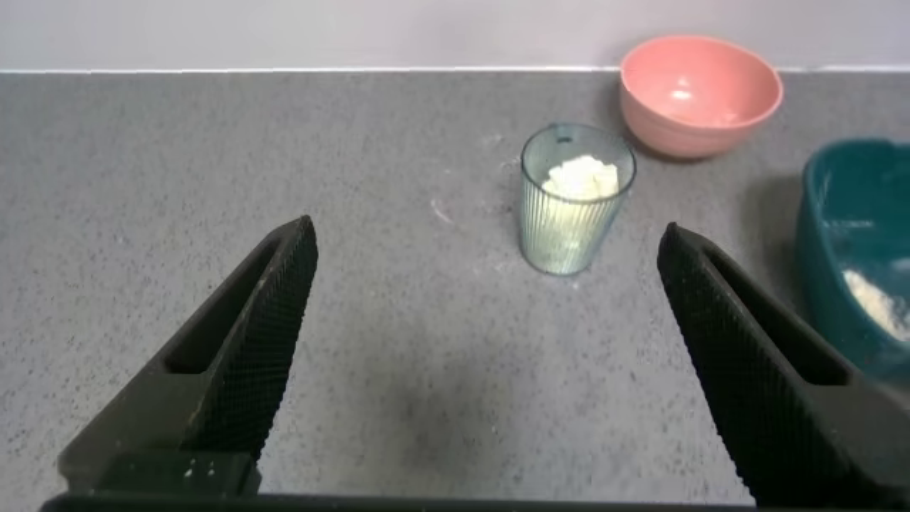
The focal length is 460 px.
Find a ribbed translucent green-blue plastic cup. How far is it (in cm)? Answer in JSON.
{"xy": [566, 222], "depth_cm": 33.8}
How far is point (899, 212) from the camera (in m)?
0.396
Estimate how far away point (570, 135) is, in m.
0.370
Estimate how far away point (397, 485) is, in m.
0.320
